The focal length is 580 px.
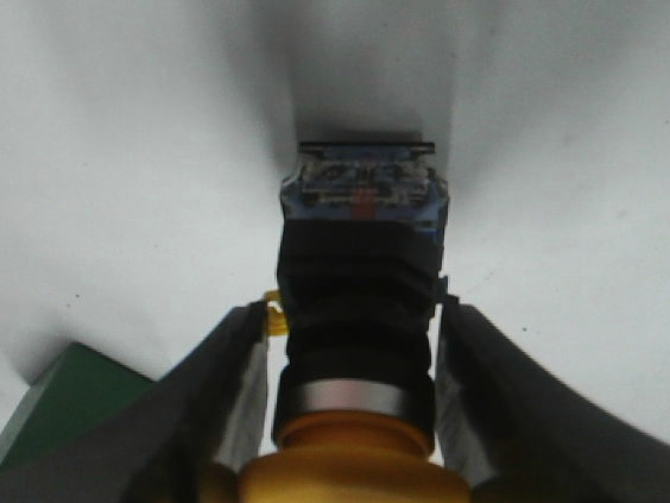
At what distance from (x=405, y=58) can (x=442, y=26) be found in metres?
0.011

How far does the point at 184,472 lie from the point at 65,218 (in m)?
0.136

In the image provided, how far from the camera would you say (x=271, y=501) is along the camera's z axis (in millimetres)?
83

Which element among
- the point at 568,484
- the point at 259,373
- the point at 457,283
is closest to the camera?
the point at 568,484

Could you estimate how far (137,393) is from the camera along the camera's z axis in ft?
0.705

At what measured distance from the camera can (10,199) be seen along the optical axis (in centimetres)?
18.4

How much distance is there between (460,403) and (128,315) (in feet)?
0.477

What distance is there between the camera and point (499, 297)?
0.174 meters

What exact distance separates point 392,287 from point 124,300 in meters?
0.127

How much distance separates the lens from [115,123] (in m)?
0.156

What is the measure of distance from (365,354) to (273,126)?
71 mm

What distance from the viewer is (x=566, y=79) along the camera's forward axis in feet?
0.398

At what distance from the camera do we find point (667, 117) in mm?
123

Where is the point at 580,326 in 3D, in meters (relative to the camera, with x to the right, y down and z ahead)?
(0.074, 0.022, 0.175)

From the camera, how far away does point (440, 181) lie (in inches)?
4.90

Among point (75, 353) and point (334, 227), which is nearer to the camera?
point (334, 227)

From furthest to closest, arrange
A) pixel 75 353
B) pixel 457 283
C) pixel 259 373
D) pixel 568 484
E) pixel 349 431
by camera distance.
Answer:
pixel 75 353 > pixel 457 283 > pixel 259 373 > pixel 349 431 > pixel 568 484

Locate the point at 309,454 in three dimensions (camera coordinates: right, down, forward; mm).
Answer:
(-3, 28, 84)

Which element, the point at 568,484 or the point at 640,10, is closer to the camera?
the point at 568,484

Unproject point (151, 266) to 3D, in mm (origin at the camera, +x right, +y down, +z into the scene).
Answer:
(-60, 5, 194)

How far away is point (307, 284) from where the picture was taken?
0.114 meters

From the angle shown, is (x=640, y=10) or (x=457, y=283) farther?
(x=457, y=283)

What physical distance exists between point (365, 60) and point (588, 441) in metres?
0.091
